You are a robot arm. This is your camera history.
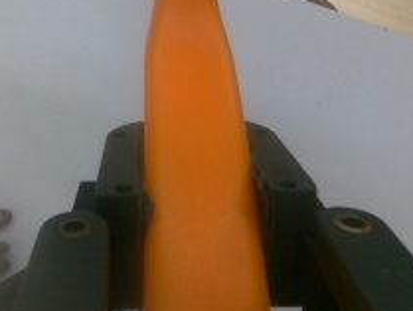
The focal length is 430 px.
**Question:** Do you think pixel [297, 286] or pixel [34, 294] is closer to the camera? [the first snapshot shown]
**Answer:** Pixel [34, 294].

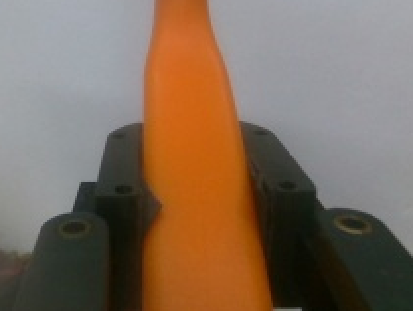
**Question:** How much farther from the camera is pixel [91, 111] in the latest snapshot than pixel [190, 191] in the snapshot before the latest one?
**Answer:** 120 millimetres.

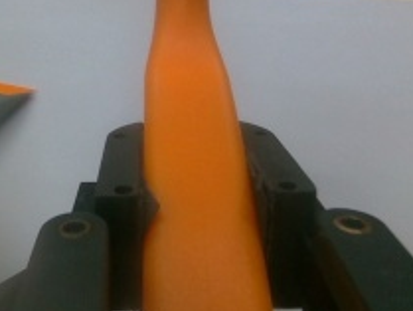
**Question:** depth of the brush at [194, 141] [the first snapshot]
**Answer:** 73 millimetres.

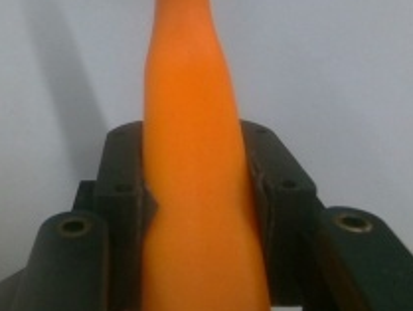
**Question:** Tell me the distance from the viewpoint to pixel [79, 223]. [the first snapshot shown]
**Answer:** 70 millimetres.

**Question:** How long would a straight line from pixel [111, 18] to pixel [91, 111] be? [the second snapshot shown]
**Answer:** 72 millimetres.

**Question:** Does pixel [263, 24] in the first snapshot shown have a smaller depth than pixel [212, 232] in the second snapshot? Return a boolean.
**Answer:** False

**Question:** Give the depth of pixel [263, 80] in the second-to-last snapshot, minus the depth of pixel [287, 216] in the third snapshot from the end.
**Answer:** 212 millimetres.

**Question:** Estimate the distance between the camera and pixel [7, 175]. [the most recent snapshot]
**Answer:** 148 millimetres.

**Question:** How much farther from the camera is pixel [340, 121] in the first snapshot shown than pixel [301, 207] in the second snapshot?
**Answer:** 147 millimetres.

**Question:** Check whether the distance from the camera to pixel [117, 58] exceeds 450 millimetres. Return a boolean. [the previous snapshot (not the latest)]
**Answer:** False

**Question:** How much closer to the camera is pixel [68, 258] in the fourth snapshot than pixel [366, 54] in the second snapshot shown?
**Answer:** 167 millimetres.

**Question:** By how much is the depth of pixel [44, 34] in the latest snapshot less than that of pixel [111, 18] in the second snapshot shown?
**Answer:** 43 millimetres.

